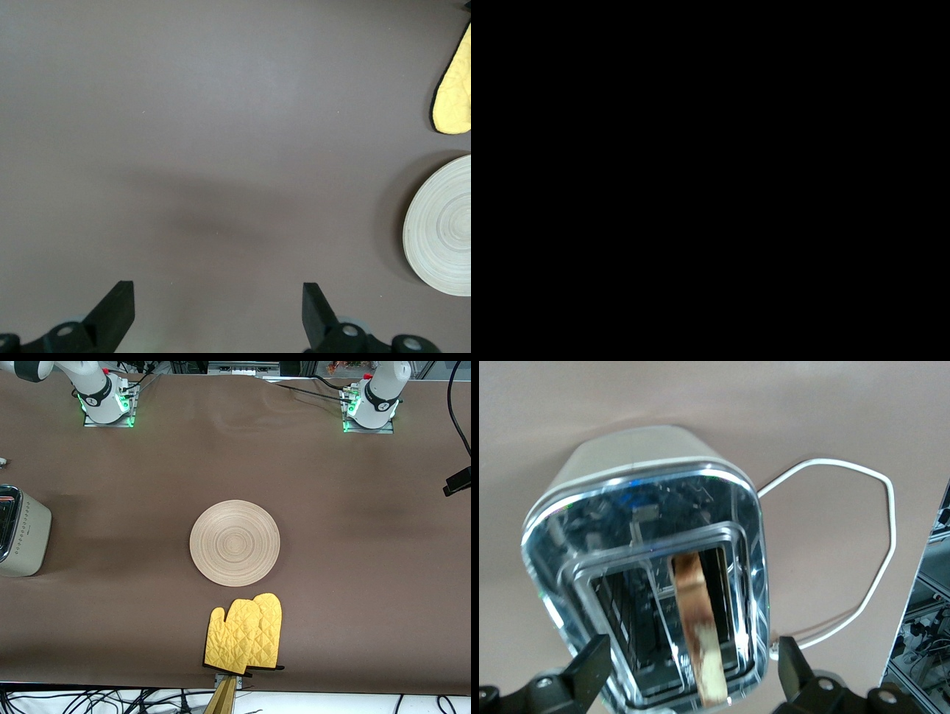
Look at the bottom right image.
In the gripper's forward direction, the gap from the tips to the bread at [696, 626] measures 0.029 meters.
